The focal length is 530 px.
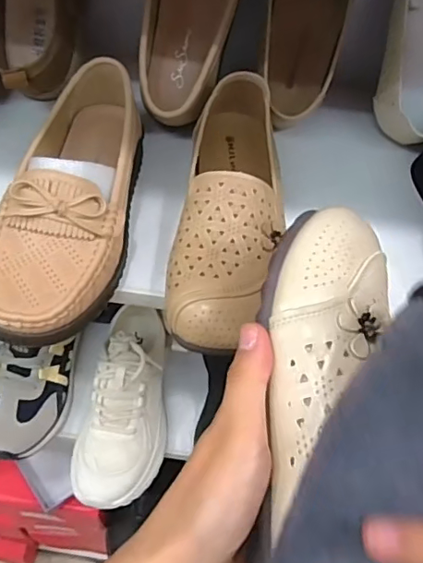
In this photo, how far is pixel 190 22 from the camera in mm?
448

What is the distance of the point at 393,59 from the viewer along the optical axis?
45.6cm

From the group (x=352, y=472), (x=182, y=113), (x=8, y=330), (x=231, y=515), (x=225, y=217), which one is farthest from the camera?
(x=182, y=113)

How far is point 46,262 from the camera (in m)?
0.332

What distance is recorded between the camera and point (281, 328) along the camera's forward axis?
0.243 m

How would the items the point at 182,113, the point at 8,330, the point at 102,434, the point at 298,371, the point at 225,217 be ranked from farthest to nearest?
the point at 102,434 > the point at 182,113 > the point at 225,217 > the point at 8,330 > the point at 298,371

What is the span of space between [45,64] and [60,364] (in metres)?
0.351

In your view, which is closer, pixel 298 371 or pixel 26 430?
pixel 298 371

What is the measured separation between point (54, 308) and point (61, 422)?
349 millimetres

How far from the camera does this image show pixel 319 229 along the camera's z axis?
263mm

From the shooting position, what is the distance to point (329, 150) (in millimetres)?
519

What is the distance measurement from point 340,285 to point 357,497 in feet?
0.311

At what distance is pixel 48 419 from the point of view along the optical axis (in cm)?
60.1

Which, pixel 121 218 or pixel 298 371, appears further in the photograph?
pixel 121 218

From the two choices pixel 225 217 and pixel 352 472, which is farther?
pixel 225 217

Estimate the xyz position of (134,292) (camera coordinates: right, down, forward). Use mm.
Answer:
(-57, 8, 380)

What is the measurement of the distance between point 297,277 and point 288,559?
115mm

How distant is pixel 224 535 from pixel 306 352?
8.1 cm

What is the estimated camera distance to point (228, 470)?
217 mm

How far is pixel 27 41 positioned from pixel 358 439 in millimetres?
441

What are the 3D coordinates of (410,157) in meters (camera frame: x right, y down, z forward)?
(0.185, -0.117, 0.503)

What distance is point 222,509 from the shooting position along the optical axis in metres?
0.212

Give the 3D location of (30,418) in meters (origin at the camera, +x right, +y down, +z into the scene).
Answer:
(-0.203, 0.153, 0.580)
